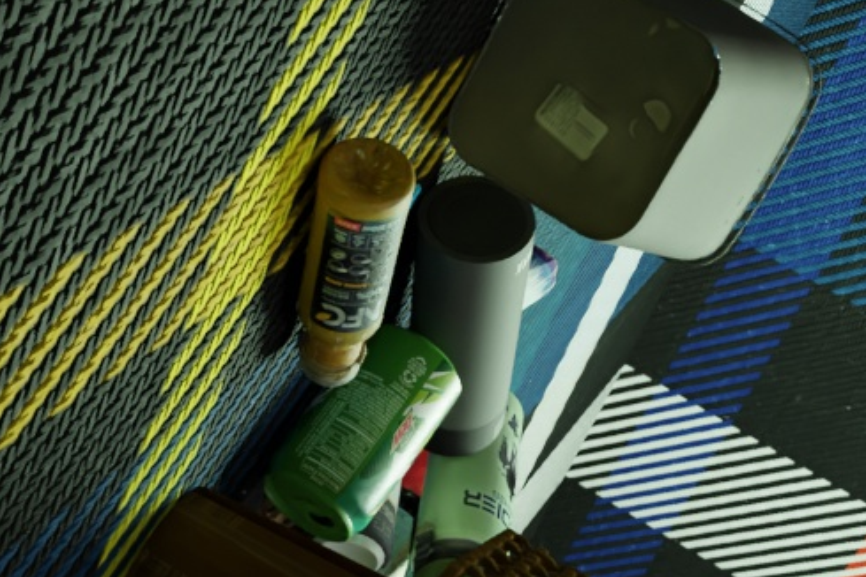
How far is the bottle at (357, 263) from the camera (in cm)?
95.0
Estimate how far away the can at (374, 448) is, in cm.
114.8
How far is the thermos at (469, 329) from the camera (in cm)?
121.3
